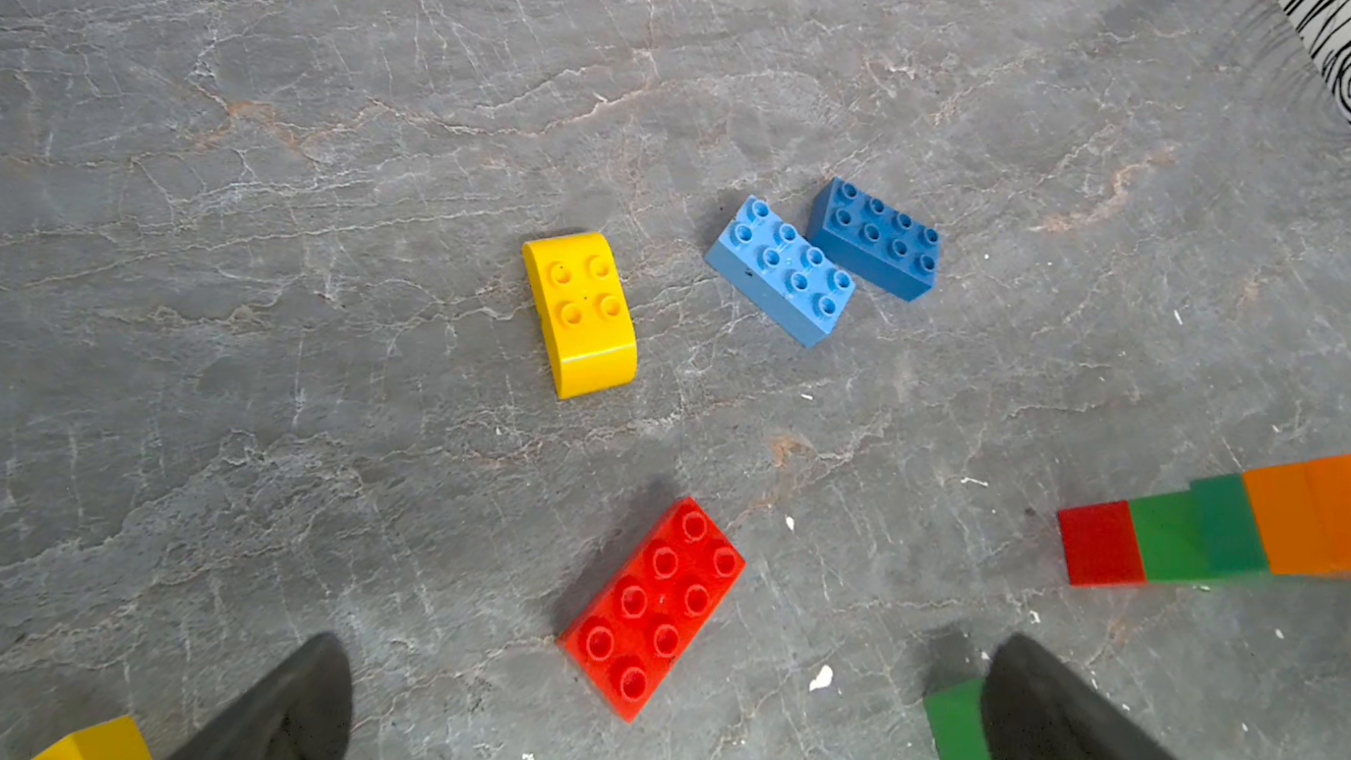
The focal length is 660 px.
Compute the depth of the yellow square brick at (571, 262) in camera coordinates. Roughly 26 cm from the viewpoint.
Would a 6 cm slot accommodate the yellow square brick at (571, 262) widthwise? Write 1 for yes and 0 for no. 1
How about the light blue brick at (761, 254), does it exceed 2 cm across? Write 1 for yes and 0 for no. 1
